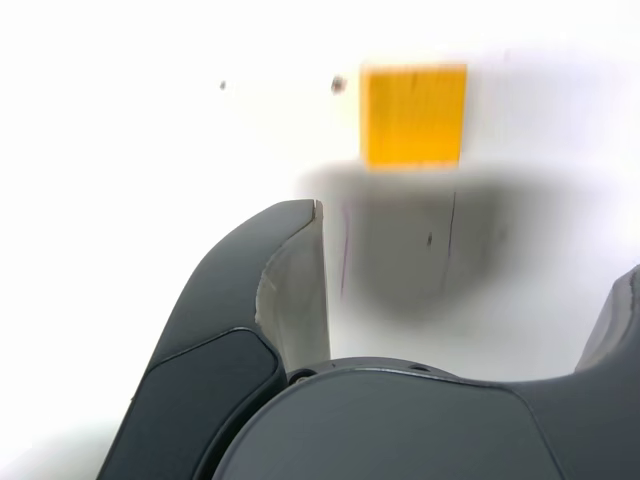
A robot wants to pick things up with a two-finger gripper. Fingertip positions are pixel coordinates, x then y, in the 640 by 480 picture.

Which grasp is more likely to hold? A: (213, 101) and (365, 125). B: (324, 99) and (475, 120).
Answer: B

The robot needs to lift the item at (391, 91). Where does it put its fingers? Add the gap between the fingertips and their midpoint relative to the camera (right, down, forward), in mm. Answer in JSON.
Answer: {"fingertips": [[335, 113], [465, 111]], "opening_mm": 65, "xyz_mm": [41, -64, 194]}

